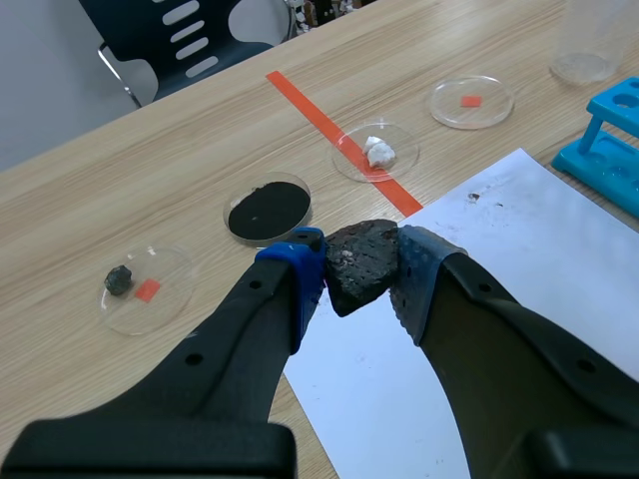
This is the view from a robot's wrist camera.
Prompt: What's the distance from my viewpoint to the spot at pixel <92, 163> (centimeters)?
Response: about 48.3 cm

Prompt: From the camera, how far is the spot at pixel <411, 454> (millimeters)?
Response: about 246 mm

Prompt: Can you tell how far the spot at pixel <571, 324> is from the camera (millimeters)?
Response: about 277 mm

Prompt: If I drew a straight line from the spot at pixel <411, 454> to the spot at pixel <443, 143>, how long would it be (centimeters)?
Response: about 29.6 cm

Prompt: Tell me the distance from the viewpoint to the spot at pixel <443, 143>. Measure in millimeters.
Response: about 406 mm

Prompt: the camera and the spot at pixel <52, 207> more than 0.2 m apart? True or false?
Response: true

